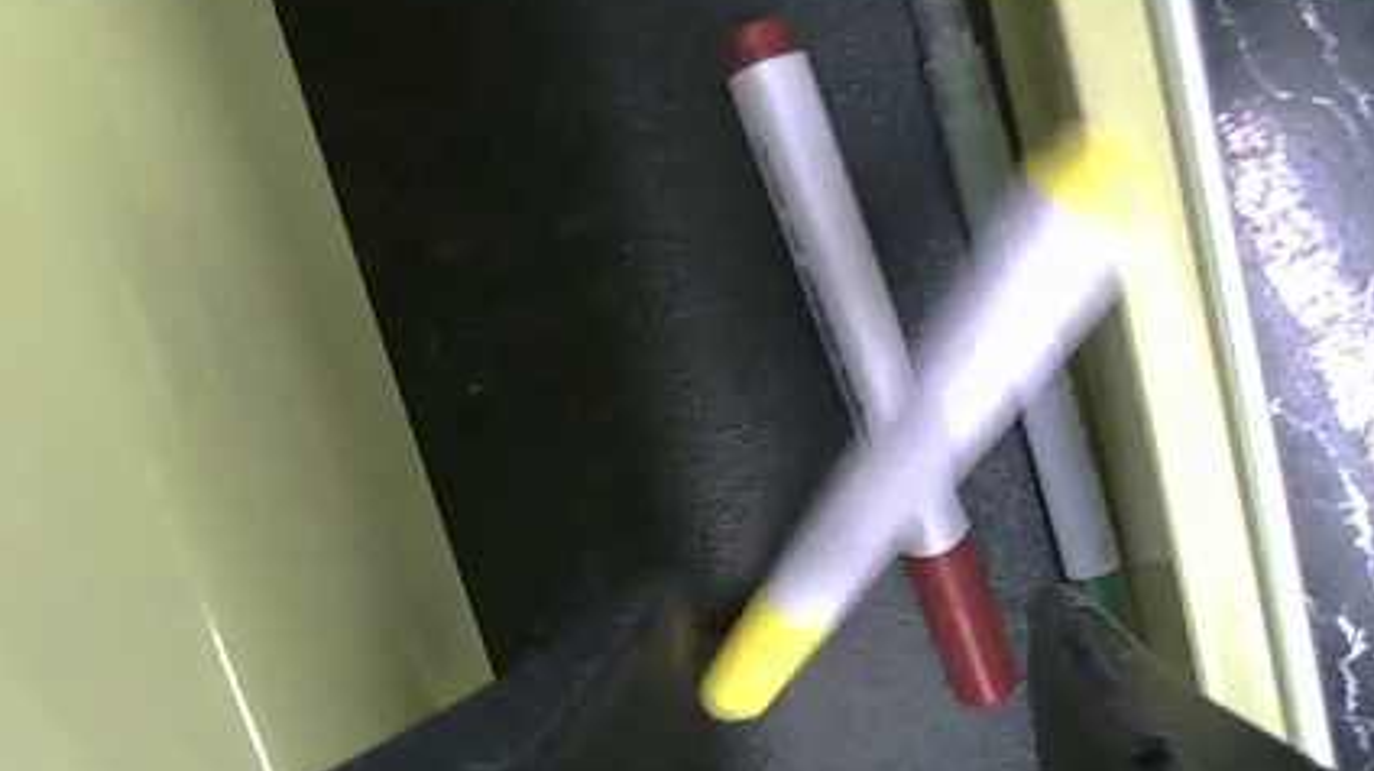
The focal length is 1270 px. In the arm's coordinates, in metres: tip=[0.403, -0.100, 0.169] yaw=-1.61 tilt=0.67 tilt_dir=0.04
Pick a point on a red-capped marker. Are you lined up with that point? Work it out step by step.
Red-capped marker: at (847, 374)
Where the gripper would land if lowered straight down: (888, 475)
Offset right in the picture: about -0.008 m
Offset up in the picture: about 0.017 m
Picture right, in the arm's axes = (cos(yaw), sin(yaw)) = (cos(-1.61), sin(-1.61)) = (-0.039, -0.999)
Picture up, in the arm's axes = (-sin(yaw), cos(yaw)) = (0.999, -0.039)
Move = offset right * picture right + offset up * picture up = -0.008 * (-0.039, -0.999) + 0.017 * (0.999, -0.039) = (0.017, 0.007) m
Goal = tip + move = (0.403, -0.100) + (0.017, 0.007) = (0.420, -0.093) m
Distance to move = sqrt(0.017^2 + 0.007^2) = 0.018 m
Lined up (within 0.02 m)? 0.018 < 0.02, so yes
